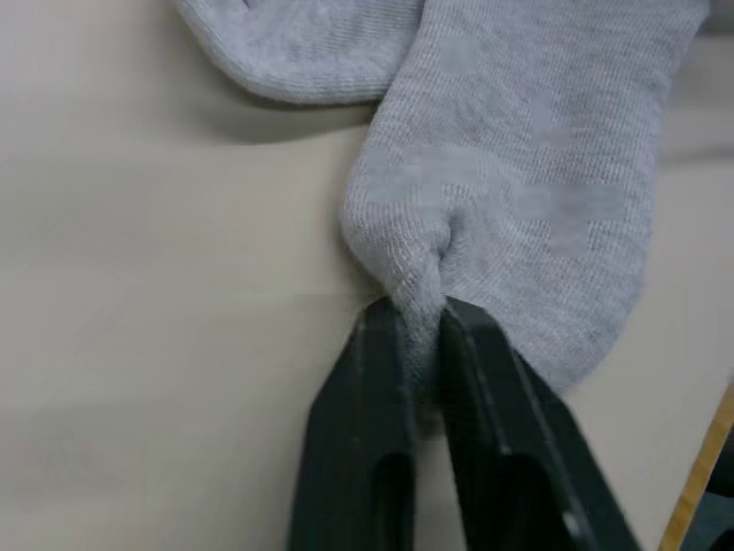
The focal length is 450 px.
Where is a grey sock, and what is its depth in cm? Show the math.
Position in the image: (500, 189)
Endpoints: (365, 143), (652, 212)
Apparent span = √((652 − 365)² + (212 − 143)²) = 295 px
Actual span ≈ 7.6 cm
Distance = focal length × actual span / apparent span = 450 × 7.6 / 295 = 11.6 cm
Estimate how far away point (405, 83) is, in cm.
11.4
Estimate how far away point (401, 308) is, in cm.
8.8
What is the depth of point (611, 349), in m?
0.104
